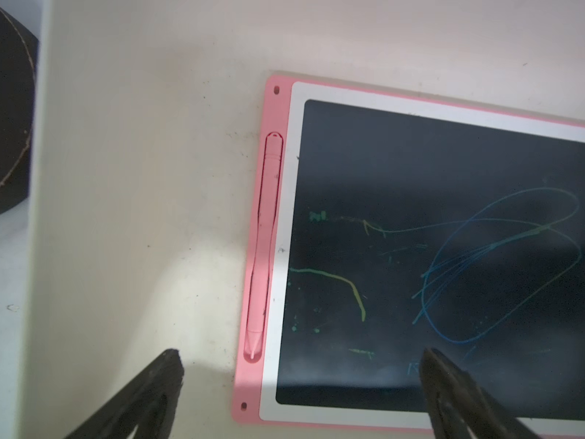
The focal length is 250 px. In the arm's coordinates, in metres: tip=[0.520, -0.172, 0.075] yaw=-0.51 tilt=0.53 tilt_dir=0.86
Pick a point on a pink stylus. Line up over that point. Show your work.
Pink stylus: at (274, 139)
Where the gripper would land: (285, 321)
Offset right in the image ≈ -0.006 m
Offset up in the image ≈ 0.095 m
Image right, in the arm's axes = (cos(yaw), sin(yaw)) = (cos(-0.51), sin(-0.51)) = (0.873, -0.488)
Image up, in the arm's axes = (-sin(yaw), cos(yaw)) = (0.488, 0.873)
Move = offset right × image right + offset up × image up = -0.006 × (0.873, -0.488) + 0.095 × (0.488, 0.873) = (0.041, 0.086) m
Target = tip + move = (0.520, -0.172) + (0.041, 0.086) = (0.561, -0.086) m
Distance to move = √(0.041² + 0.086²) = 0.095 m
Lined up before moving (within 0.02 m)? 0.095 ≥ 0.02, so no
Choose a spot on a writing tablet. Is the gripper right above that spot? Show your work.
Writing tablet: at (452, 235)
Where the gripper would land: (285, 321)
Offset right in the image ≈ 0.096 m
Offset up in the image ≈ 0.044 m
Image right, in the arm's axes = (cos(yaw), sin(yaw)) = (cos(-0.51), sin(-0.51)) = (0.873, -0.488)
Image up, in the arm's axes = (-sin(yaw), cos(yaw)) = (0.488, 0.873)
Move = offset right × image right + offset up × image up = 0.096 × (0.873, -0.488) + 0.044 × (0.488, 0.873) = (0.105, -0.008) m
Target = tip + move = (0.520, -0.172) + (0.105, -0.008) = (0.625, -0.180) m
Distance to move = √(0.105² + (-0.008)²) = 0.105 m
Lined up (within 0.02 m)? 0.105 ≥ 0.02, so no
